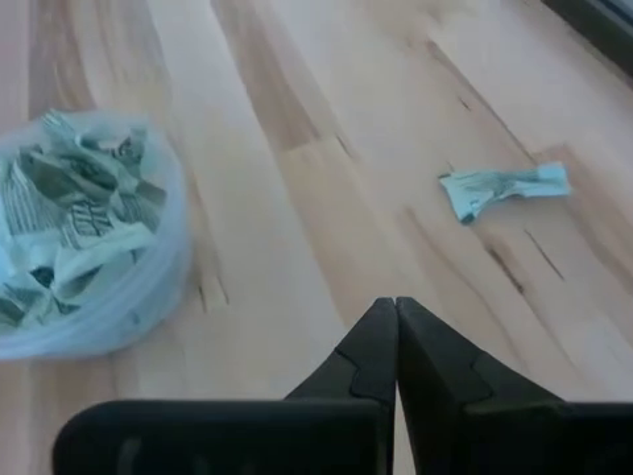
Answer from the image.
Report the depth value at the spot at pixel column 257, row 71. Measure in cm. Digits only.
28.2

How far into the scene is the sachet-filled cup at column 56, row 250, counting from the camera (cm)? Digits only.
14.8

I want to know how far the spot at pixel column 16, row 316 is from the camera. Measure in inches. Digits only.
5.9

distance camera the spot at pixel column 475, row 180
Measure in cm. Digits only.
21.4

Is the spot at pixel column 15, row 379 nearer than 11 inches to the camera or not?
Yes.

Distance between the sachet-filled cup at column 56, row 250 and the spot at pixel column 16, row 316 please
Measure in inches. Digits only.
1.0

